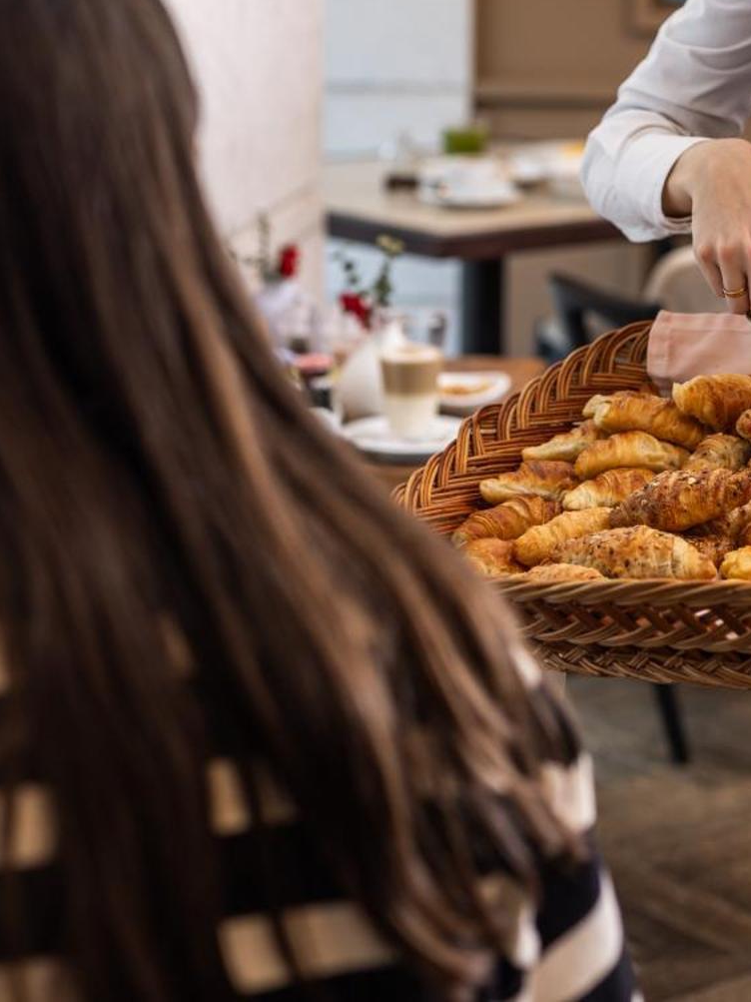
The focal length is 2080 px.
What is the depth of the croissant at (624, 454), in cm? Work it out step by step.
Opposite edges: (574, 462), (687, 451)
Actual size ≈ 9.2 cm
Size in pixels = √((687 − 574)² + (462 − 451)²) = 114 px
Depth = focal length × actual size ÷ size in pixels = 2080 × 9.2 ÷ 114 = 167.9 cm
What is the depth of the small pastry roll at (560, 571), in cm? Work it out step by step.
Opposite edges: (525, 575), (600, 572)
Actual size ≈ 5.1 cm
Size in pixels = √((600 − 525)² + (575 − 572)²) = 75 px
Depth = focal length × actual size ÷ size in pixels = 2080 × 5.1 ÷ 75 = 141.4 cm
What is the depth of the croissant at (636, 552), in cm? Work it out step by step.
Opposite edges: (557, 557), (710, 557)
Actual size ≈ 10.7 cm
Size in pixels = 710 − 557 = 153 px
Depth = focal length × actual size ÷ size in pixels = 2080 × 10.7 ÷ 153 = 145.5 cm
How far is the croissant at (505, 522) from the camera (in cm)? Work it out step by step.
Opposite edges: (454, 541), (556, 502)
Actual size ≈ 8.2 cm
Size in pixels = √((556 − 454)² + (541 − 502)²) = 109 px
Depth = focal length × actual size ÷ size in pixels = 2080 × 8.2 ÷ 109 = 156.5 cm
